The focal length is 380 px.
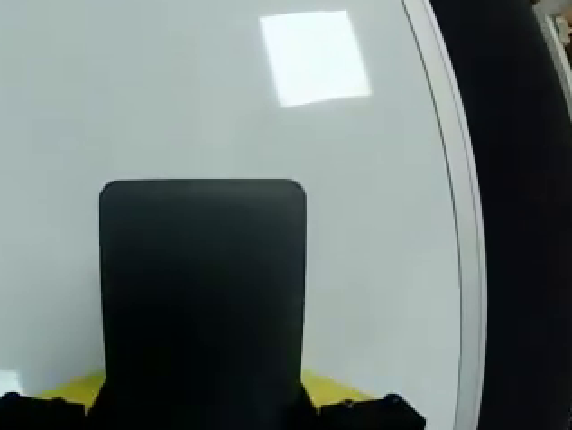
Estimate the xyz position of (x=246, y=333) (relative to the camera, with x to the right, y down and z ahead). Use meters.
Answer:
(-0.010, 0.031, 0.096)

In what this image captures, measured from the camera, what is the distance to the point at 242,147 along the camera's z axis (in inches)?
6.03

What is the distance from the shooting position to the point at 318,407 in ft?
0.292

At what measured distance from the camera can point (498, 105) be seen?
176mm

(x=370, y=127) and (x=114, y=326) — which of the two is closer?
(x=114, y=326)

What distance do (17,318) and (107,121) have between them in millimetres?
100

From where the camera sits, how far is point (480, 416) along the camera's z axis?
178 mm

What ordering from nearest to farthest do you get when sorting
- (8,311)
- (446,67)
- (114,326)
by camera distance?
(114,326)
(8,311)
(446,67)

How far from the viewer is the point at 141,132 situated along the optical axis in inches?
5.76

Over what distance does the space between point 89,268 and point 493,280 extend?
0.638 ft

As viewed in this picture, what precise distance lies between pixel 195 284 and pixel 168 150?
2.92 inches

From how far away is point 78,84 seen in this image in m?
0.141

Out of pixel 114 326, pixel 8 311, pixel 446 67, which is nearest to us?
pixel 114 326

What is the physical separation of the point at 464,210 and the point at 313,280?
8.2 centimetres

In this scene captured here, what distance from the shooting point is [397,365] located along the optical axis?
16.6 centimetres

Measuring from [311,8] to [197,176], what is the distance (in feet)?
0.310

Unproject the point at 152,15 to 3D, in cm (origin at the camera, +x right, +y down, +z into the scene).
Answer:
(-5.5, -9.1, 14.6)

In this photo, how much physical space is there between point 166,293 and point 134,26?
0.123m

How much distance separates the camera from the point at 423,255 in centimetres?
16.7

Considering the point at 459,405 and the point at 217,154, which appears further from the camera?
the point at 459,405

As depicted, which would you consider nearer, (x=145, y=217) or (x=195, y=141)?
(x=145, y=217)

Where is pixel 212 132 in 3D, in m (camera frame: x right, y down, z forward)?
(-0.029, -0.034, 0.151)

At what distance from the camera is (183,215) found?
93 mm
